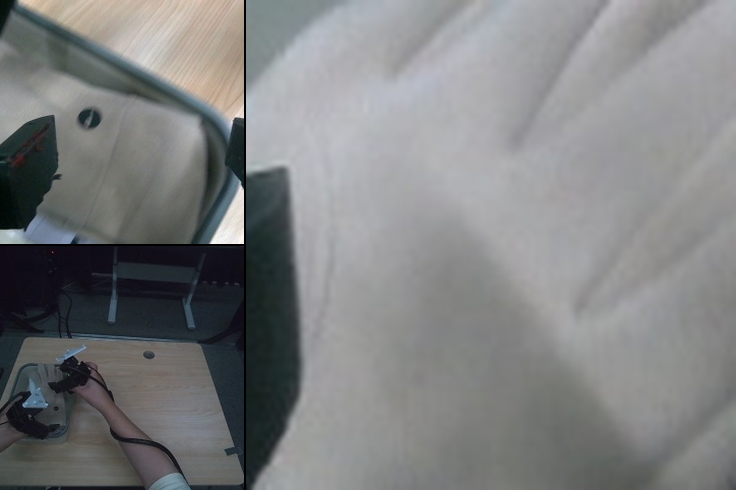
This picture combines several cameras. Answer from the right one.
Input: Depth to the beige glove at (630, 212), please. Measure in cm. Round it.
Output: 14 cm
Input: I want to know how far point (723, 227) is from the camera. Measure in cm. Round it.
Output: 13 cm
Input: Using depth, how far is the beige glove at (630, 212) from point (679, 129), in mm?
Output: 13 mm
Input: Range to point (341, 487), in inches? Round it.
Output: 5 in
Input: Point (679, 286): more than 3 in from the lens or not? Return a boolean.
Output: true
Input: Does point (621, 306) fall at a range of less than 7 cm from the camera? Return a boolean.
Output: false
